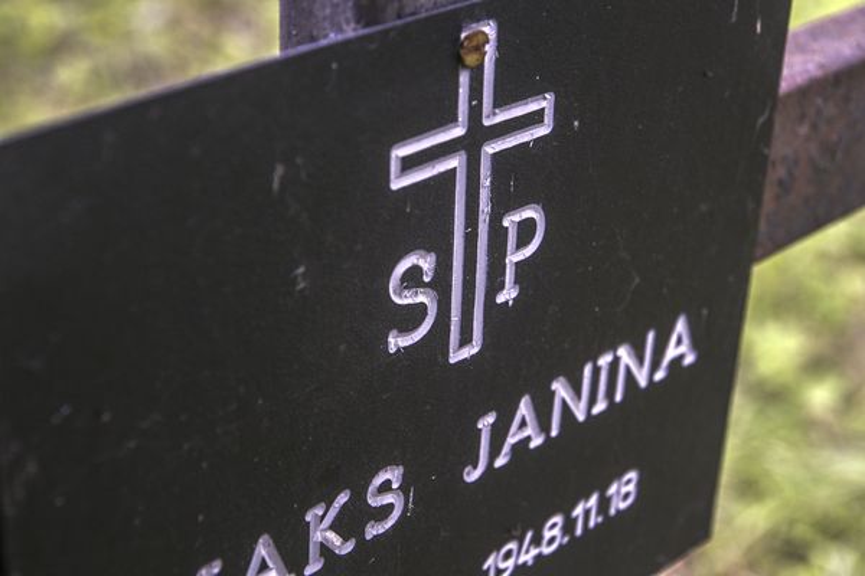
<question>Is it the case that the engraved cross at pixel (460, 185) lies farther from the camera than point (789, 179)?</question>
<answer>No</answer>
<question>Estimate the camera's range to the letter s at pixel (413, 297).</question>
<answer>46.5 centimeters</answer>
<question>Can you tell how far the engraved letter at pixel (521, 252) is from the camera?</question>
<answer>48.8 centimeters</answer>
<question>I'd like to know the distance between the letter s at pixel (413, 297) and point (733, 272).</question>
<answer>13.2 centimeters</answer>
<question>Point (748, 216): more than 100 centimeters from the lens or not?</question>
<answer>No</answer>
